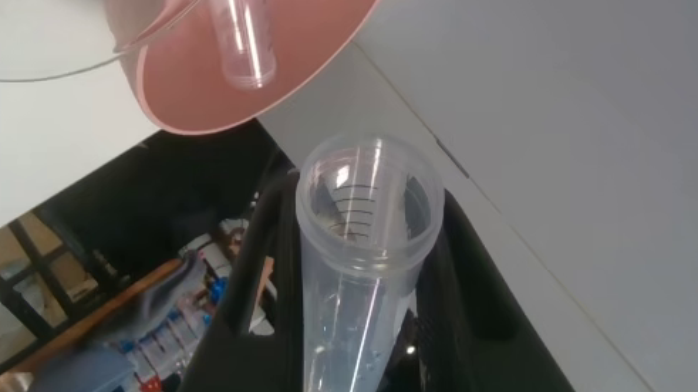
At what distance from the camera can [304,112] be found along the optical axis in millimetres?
621

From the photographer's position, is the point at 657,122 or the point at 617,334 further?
the point at 617,334

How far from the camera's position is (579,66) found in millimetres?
275

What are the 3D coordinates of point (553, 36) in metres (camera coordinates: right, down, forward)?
(0.117, -0.092, 0.277)

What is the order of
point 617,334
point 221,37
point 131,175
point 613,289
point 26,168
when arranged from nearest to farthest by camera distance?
1. point 221,37
2. point 26,168
3. point 613,289
4. point 617,334
5. point 131,175

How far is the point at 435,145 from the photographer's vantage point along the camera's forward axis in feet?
1.422

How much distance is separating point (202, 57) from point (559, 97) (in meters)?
0.219

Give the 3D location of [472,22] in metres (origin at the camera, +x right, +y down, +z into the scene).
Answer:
(0.081, -0.115, 0.315)

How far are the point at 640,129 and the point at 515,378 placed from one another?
249 mm

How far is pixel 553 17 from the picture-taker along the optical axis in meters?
0.270

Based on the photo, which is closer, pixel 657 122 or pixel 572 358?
pixel 657 122

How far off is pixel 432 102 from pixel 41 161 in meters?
0.301

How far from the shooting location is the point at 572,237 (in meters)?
0.366

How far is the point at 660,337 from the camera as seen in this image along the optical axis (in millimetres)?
353

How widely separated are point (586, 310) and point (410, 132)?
0.720 feet

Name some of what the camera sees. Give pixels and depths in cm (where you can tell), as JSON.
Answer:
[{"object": "clear test tube", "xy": [361, 279]}, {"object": "pink bowl", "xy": [290, 87], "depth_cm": 28.7}]

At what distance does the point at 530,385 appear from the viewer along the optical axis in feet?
0.236

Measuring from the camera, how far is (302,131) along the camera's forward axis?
662mm
